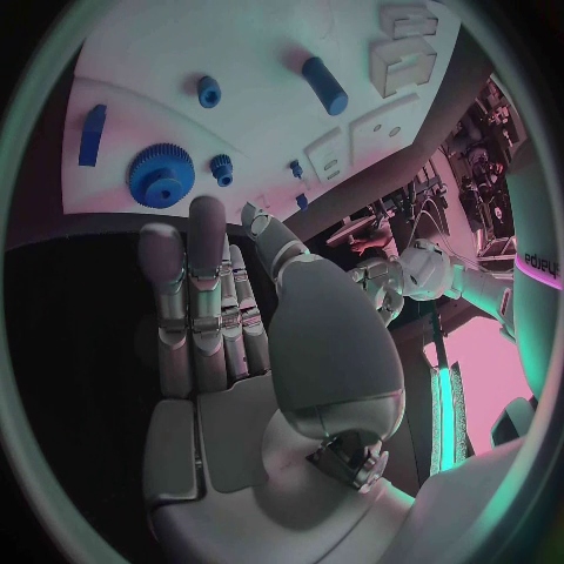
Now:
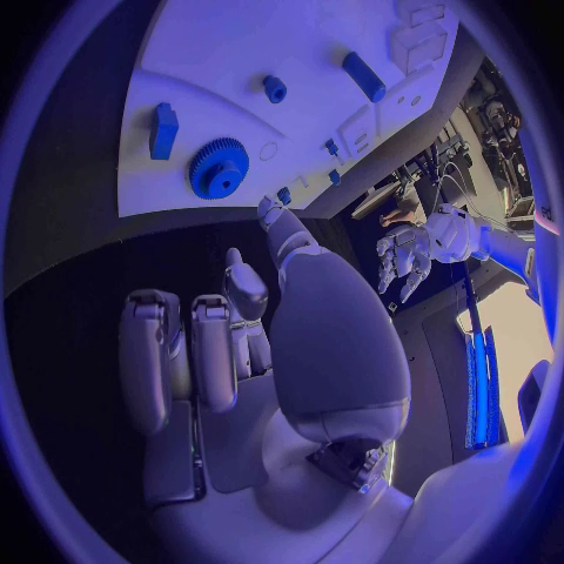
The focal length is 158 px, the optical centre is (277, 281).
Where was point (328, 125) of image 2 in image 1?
[290, 143]
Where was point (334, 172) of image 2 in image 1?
[302, 196]
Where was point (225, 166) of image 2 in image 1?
[163, 174]
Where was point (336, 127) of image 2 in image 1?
[302, 148]
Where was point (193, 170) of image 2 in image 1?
[131, 175]
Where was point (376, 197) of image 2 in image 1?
[351, 228]
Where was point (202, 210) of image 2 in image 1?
[149, 218]
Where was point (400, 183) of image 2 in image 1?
[375, 217]
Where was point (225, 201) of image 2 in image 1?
[174, 211]
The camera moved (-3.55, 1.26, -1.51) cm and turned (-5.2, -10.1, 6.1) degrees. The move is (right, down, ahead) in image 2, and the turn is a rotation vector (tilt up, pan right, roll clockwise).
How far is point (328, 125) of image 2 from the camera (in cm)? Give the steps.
Same point in image 1: (290, 143)
Lens distortion: too large to triangulate
Depth: about 15.6 cm
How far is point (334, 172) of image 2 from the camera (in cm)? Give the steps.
Same point in image 1: (302, 196)
Lens distortion: too large to triangulate
Depth: about 27.7 cm
